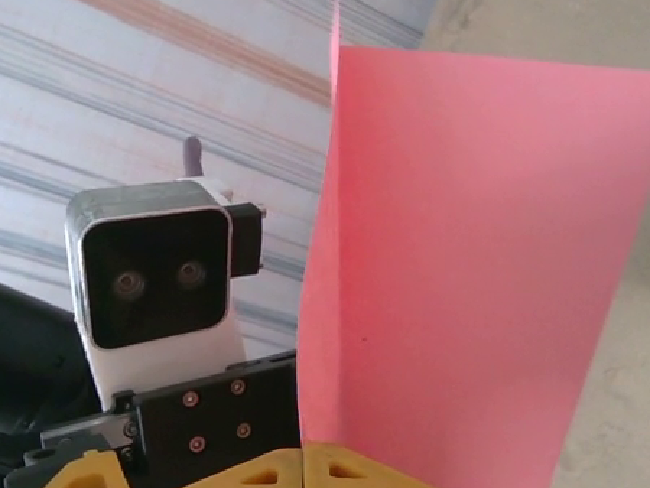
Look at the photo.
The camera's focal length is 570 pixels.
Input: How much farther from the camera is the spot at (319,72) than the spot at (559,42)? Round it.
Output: 25 centimeters.
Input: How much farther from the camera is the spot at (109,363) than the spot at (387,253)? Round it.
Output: 4 centimeters.
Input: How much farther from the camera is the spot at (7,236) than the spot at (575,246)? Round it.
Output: 52 centimeters.
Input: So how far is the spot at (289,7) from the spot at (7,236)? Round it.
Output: 42 centimeters.
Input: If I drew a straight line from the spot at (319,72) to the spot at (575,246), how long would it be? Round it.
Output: 63 centimeters.
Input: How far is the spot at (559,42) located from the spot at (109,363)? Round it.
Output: 42 centimeters.
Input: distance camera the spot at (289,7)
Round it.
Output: 67 centimeters.
